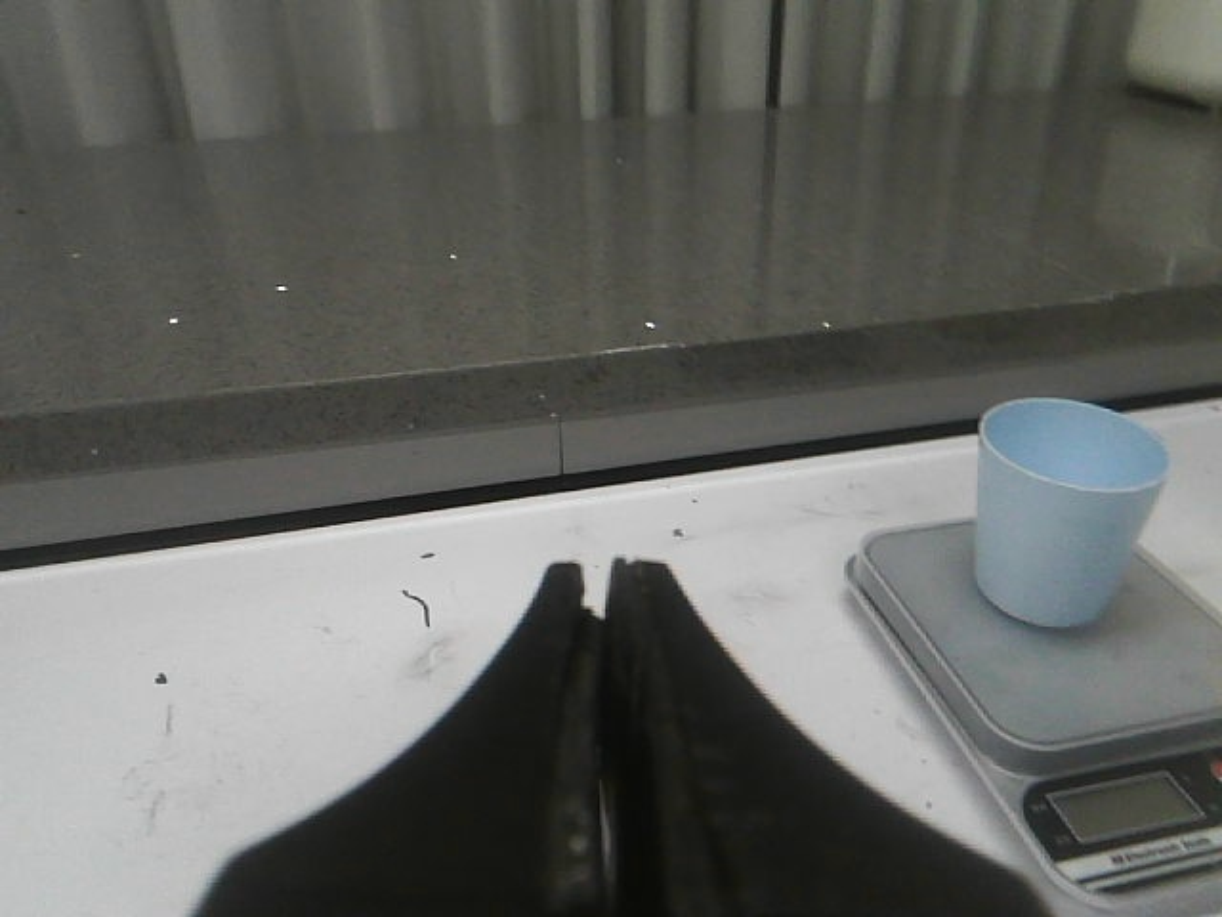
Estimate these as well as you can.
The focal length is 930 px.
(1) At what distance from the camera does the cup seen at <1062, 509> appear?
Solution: 38.4 centimeters.
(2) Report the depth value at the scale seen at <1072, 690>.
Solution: 39.2 centimeters.
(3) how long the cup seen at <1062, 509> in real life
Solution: 10.3 centimeters.
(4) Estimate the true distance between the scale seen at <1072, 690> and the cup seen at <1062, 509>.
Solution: 7.7 centimeters.
